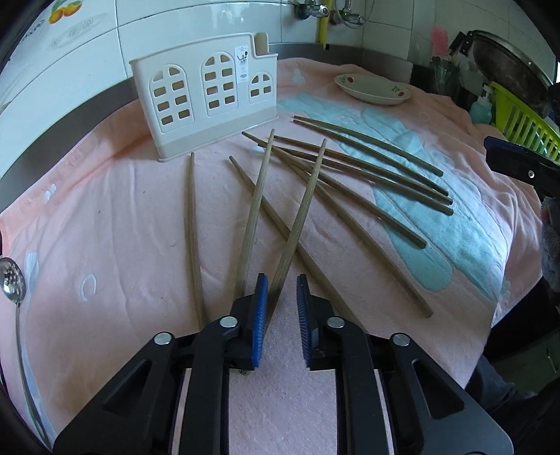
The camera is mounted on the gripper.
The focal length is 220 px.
I want to know how far pixel 235,229 is from the camera. Report lengths in metres. Roughly is fine. Format: JSON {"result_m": 0.17}
Looking at this photo, would you say pixel 438,345 is nearer to the camera than pixel 237,204? Format: JSON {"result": true}
Is it more than 0.087 meters from the camera to pixel 152,368? Format: JSON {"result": false}
